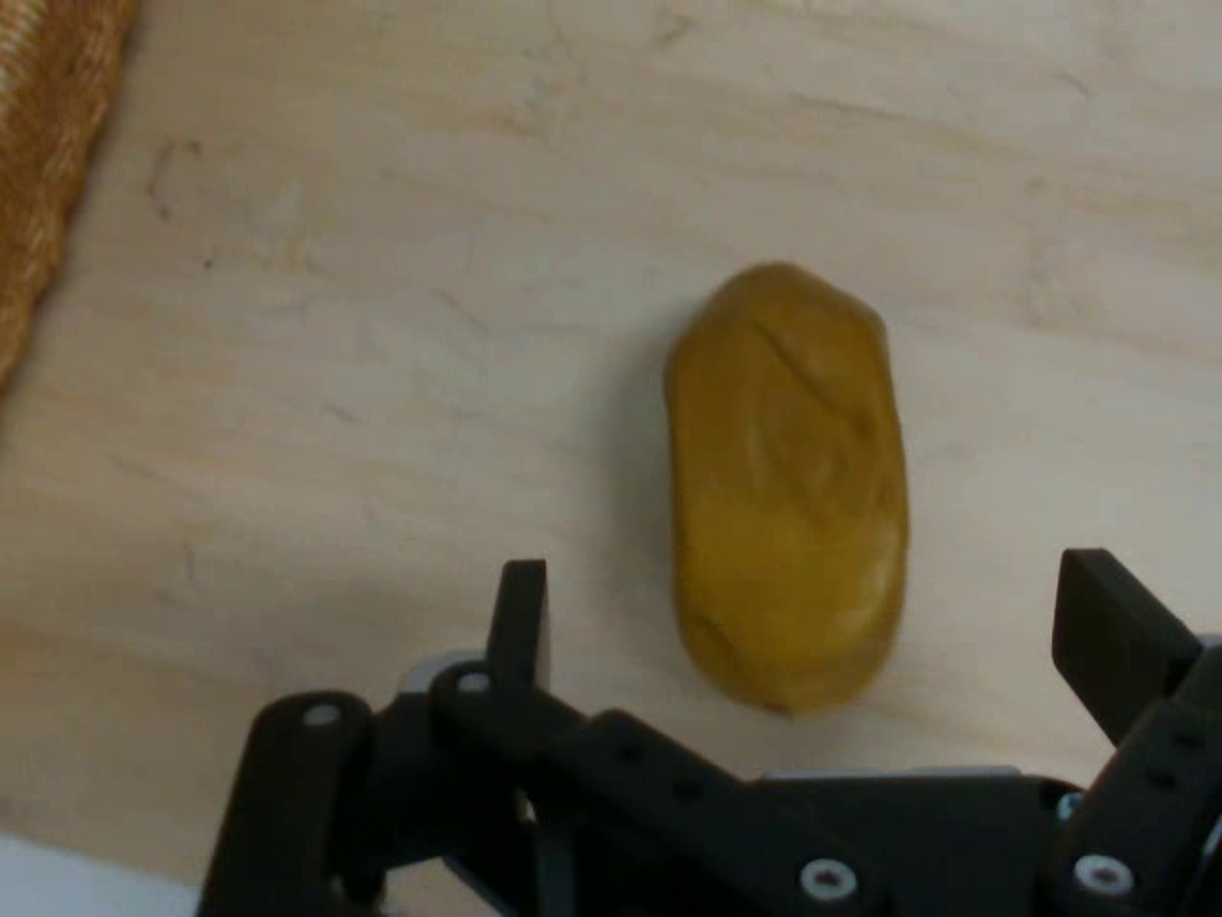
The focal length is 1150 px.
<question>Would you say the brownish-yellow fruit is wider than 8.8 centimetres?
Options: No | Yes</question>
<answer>No</answer>
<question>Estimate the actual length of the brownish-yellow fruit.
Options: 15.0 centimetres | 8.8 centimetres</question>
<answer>8.8 centimetres</answer>
